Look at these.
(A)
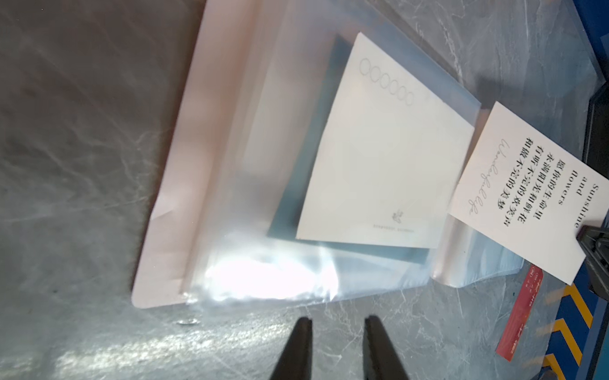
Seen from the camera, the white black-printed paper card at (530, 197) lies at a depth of 0.23 meters.
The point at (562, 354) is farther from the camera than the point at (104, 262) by 0.53 meters.
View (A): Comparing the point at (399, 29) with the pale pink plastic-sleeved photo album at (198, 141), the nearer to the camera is the pale pink plastic-sleeved photo album at (198, 141).
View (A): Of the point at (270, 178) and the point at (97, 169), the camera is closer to the point at (97, 169).
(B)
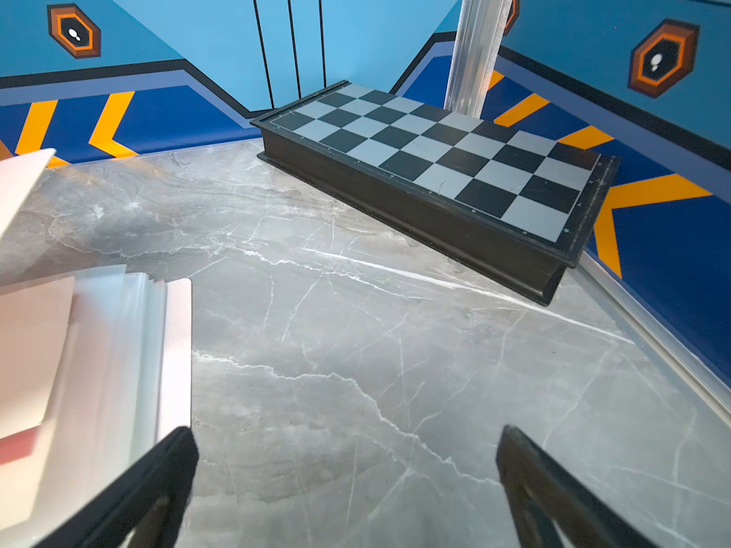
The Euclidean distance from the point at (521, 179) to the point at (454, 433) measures 0.19 meters.
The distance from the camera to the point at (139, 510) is 0.07 meters.
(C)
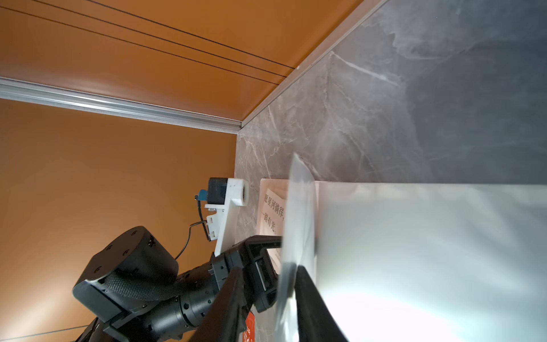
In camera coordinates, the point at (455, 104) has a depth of 0.13 meters.
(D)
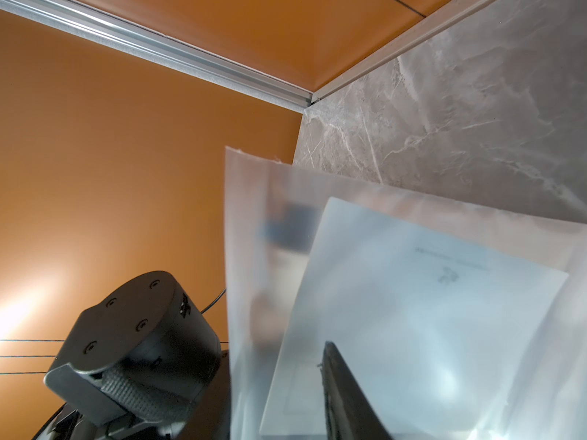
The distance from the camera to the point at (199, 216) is 0.58 meters.
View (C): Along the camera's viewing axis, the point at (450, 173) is 0.13 meters out.
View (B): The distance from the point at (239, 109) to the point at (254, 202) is 0.18 meters.
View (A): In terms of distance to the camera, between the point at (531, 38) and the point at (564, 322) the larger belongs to the point at (564, 322).
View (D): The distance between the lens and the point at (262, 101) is 0.59 meters.
